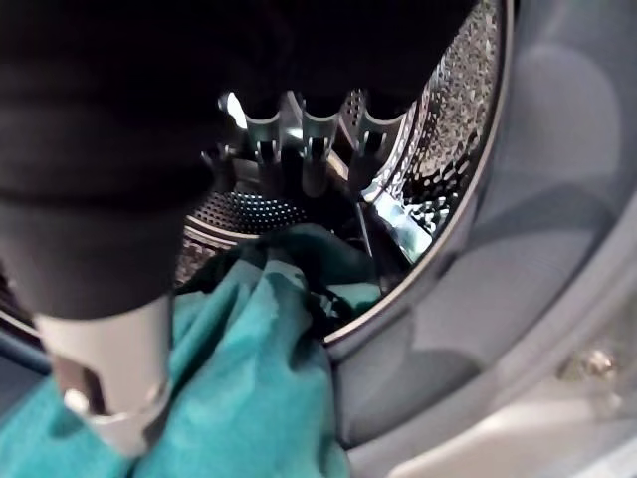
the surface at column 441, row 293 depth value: 0.138 metres
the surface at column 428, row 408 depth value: 0.113 metres
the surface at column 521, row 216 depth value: 0.120 metres
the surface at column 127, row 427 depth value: 0.084 metres
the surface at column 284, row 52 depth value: 0.062 metres
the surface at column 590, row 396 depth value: 0.100 metres
